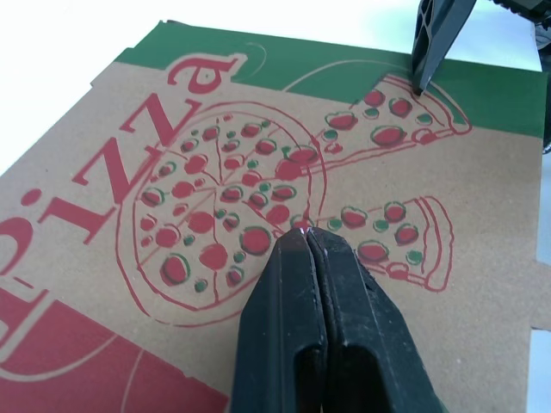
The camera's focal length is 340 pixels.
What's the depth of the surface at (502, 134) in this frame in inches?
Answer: 4.8 inches
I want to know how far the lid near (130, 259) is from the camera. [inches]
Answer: 4.5 inches
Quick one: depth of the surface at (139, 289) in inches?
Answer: 4.2 inches
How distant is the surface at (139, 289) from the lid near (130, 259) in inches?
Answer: 0.5 inches
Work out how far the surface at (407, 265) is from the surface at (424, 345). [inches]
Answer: 0.9 inches
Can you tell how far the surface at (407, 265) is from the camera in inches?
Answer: 3.9 inches
